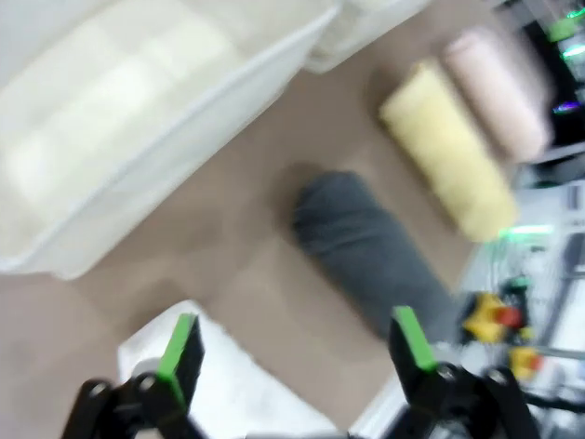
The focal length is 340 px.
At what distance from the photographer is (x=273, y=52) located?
0.601 feet

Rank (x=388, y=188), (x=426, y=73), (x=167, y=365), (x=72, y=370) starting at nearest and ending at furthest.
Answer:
(x=167, y=365), (x=72, y=370), (x=426, y=73), (x=388, y=188)

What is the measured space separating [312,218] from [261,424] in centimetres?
20.6

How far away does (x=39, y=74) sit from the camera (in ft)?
0.794

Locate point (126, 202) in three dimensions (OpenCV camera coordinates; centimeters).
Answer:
(-10.4, -1.1, 19.3)

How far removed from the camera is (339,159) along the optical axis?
0.356 m

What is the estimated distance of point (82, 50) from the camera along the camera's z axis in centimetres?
26.1

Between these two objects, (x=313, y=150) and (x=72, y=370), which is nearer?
(x=72, y=370)

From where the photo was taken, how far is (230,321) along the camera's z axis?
293 mm

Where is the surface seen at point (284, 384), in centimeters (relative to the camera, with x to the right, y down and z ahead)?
(-0.8, 16.2, 30.3)

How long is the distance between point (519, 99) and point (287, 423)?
535 millimetres

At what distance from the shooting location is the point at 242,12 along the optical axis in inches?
11.07

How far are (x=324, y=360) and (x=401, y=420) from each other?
265 mm

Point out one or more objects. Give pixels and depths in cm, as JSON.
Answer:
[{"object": "white towel", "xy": [217, 378], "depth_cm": 27.9}]

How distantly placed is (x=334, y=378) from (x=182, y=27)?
40.2cm

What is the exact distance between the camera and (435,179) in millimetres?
367

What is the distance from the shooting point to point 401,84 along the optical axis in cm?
40.3

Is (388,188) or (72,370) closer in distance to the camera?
(72,370)
